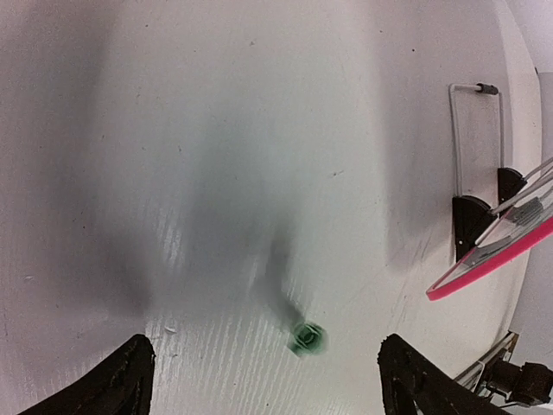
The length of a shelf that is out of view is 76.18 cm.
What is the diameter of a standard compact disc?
12 centimetres

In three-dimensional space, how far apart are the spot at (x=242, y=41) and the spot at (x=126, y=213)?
They're about 8.5 cm apart.

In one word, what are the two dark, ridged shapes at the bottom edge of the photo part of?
Gripper

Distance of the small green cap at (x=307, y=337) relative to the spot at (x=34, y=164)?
roughly 15.1 cm

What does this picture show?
A robot gripper's black fingers are above a pale surface with a small green cap-like object on it and a clear, pink-rimmed item off to the right.

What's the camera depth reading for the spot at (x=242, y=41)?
I'd estimate 11.3 cm.

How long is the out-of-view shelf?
76.18 cm

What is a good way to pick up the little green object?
Pinch it gently by its sides

